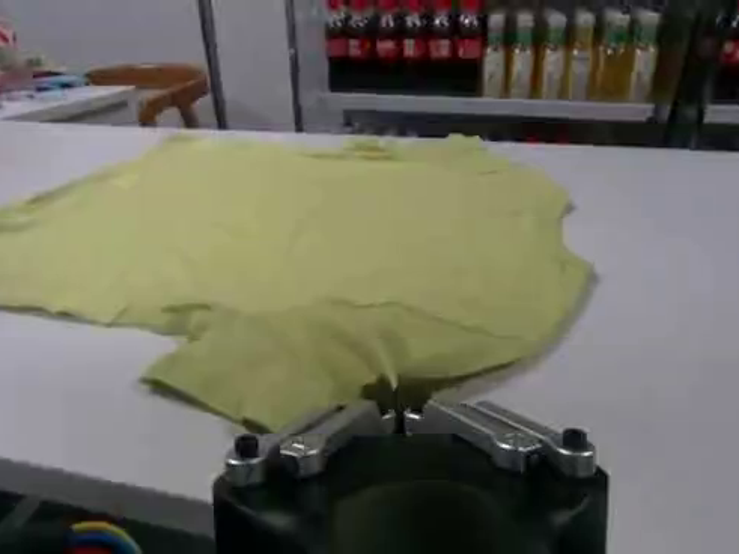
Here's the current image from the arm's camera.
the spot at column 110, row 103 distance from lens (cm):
112
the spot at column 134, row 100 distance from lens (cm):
120
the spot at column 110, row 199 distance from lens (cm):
50
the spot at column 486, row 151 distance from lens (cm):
63
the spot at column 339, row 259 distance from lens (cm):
37
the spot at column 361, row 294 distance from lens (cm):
33
